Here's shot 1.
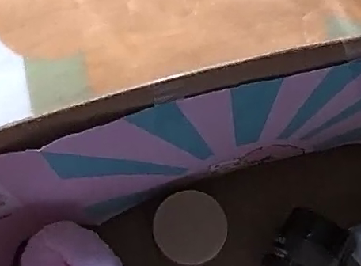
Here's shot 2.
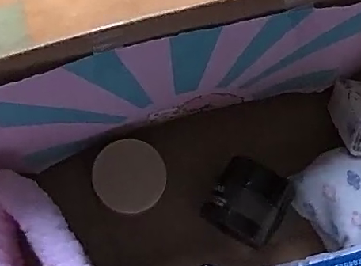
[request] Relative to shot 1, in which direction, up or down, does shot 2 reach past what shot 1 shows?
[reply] down
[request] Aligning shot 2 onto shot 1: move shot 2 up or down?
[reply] down
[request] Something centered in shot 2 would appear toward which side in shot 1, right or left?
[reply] right
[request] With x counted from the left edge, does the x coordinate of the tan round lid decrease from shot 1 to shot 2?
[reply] yes
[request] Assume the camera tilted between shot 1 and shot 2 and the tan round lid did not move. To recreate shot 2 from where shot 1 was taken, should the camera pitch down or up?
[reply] down
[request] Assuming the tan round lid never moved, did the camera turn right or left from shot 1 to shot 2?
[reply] right
